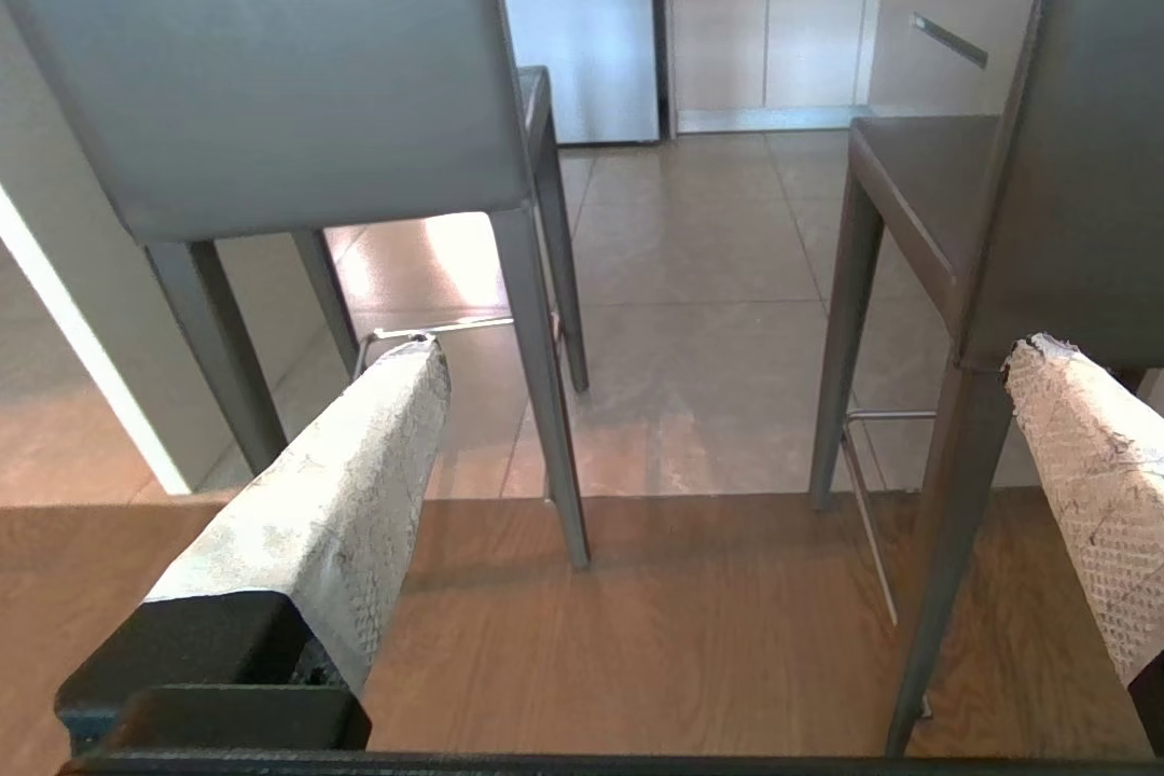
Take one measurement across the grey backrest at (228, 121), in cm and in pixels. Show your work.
Real span ≈ 36.1 cm
Edges: (69, 121), (521, 121)
Span in the image = 521 − 69 = 452 px
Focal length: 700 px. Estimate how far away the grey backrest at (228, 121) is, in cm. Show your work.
Depth = focal length × real span / span in the image = 700 × 36.1 / 452 = 55.9 cm
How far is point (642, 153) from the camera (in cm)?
232.1
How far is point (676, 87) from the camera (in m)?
2.369
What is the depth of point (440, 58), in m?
0.559
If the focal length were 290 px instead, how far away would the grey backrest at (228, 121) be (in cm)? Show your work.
Depth = focal length × real span / span in the image = 290 × 36.1 / 452 = 23.2 cm
